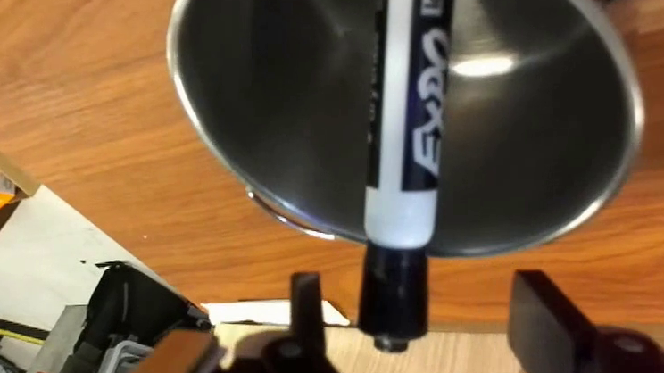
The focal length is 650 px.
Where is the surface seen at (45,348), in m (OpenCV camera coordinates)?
(-1.418, 0.800, 3.145)

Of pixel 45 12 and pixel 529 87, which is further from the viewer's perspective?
pixel 45 12

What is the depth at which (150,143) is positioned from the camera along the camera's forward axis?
306mm

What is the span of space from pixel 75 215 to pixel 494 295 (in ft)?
7.318

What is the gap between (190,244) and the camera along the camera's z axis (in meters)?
0.377

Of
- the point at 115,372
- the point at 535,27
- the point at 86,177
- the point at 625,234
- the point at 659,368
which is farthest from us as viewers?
the point at 115,372

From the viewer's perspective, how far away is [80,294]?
9.846 ft

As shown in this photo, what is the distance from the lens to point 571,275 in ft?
0.895

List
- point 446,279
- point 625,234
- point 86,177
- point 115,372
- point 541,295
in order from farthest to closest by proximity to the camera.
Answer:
point 115,372
point 86,177
point 446,279
point 625,234
point 541,295

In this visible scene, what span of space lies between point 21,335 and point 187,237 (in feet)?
13.643

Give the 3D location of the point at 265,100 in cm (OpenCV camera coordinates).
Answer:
(-1.8, -2.3, 17.6)

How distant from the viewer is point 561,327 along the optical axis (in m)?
0.133

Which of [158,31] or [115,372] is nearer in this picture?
[158,31]

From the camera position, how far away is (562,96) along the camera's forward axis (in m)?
0.160

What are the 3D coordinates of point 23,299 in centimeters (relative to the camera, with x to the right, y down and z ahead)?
(-163.9, 60.0, 339.9)

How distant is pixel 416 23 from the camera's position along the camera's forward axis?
5.24 inches

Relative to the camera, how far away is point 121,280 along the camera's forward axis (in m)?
2.487

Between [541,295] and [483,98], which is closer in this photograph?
[541,295]

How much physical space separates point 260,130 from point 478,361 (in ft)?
0.660

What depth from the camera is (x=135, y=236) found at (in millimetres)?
394

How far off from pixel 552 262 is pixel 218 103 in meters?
0.168
